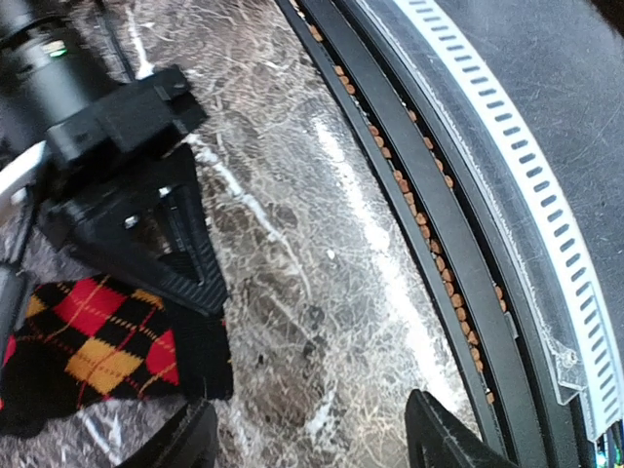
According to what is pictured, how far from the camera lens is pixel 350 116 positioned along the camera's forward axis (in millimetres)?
197

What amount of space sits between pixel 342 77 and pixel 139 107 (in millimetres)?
149

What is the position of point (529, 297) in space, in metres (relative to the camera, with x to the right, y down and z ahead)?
(0.138, 0.038, 0.170)

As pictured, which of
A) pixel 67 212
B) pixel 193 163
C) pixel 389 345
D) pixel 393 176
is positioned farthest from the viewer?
pixel 393 176

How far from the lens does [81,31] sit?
22.1cm

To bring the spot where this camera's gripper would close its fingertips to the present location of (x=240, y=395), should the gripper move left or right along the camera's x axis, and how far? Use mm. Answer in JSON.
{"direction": "left", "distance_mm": 36}

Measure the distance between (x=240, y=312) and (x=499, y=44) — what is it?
0.915ft

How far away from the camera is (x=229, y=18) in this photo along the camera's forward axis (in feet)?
0.71

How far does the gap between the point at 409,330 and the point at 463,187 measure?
0.09 m

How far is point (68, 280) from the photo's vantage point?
174mm

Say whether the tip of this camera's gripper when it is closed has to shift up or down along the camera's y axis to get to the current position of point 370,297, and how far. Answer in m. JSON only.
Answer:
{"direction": "up", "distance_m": 0.021}

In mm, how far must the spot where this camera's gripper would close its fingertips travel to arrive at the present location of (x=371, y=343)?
84

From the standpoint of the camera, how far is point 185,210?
149 millimetres

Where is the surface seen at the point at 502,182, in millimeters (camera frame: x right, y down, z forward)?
(125, -33, 184)

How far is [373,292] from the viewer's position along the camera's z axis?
0.17 metres

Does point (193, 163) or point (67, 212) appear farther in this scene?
point (193, 163)

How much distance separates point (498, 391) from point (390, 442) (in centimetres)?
7.1

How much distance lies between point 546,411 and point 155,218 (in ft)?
0.88

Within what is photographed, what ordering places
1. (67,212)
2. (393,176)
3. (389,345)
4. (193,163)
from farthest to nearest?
(393,176), (389,345), (193,163), (67,212)

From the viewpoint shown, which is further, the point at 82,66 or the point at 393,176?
the point at 393,176

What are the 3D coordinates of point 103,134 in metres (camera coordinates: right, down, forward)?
(-0.063, -0.032, 0.090)

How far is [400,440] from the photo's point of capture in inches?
6.17

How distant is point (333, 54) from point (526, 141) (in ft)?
0.49

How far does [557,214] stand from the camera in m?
0.18

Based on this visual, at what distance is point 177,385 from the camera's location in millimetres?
159

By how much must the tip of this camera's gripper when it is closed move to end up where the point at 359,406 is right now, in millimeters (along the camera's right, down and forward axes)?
(27, 37, 69)

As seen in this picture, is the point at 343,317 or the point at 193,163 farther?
the point at 343,317
